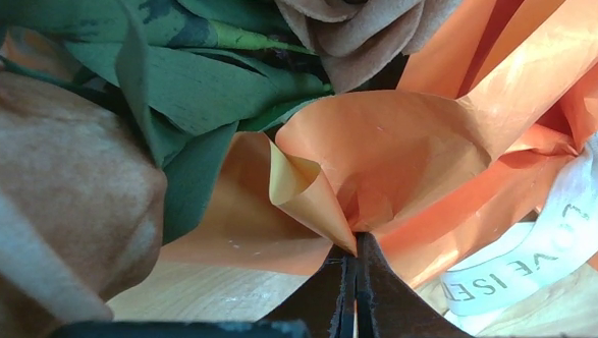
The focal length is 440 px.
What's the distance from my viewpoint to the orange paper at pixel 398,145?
0.137 m.
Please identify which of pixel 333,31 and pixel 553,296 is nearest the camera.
Pixel 333,31.
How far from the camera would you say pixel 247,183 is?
0.153 m.
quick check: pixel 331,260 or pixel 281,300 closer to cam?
Pixel 331,260.
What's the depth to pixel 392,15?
0.133 m.
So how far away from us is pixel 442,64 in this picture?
0.153 m.
